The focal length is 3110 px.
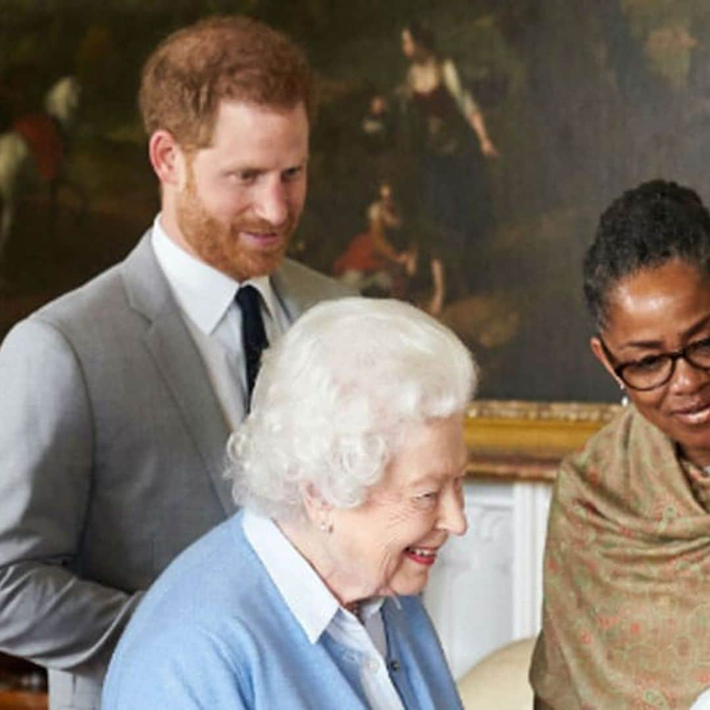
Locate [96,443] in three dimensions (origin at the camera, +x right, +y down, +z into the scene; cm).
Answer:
(-49, 17, 592)

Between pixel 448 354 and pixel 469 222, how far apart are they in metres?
5.40

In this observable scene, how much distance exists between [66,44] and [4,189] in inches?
22.7

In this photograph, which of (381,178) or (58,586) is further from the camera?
(381,178)

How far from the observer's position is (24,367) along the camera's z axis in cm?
588

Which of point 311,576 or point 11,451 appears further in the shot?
point 11,451

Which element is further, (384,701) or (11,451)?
(11,451)

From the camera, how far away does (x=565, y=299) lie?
9.94 metres

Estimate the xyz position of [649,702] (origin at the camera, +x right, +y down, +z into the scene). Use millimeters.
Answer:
(542, 638, 5709)

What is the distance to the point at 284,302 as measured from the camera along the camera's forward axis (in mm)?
6813

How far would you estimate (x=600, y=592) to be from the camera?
19.3 ft

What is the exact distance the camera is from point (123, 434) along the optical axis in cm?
595

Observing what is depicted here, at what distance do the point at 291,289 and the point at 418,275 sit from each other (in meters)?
3.46

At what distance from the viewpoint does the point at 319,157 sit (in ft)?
34.3

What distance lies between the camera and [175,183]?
6.20 meters

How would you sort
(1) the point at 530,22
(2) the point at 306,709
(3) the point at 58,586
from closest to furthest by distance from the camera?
(2) the point at 306,709
(3) the point at 58,586
(1) the point at 530,22

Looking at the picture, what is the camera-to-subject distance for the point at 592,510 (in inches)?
233

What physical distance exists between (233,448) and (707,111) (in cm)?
451

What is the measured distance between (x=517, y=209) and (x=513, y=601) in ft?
4.32

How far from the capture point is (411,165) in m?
10.2

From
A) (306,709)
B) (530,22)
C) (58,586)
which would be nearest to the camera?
(306,709)

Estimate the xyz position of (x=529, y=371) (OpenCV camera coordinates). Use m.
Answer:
(0.56, 0.05, 10.03)

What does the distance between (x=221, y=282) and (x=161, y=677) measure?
2.00 metres
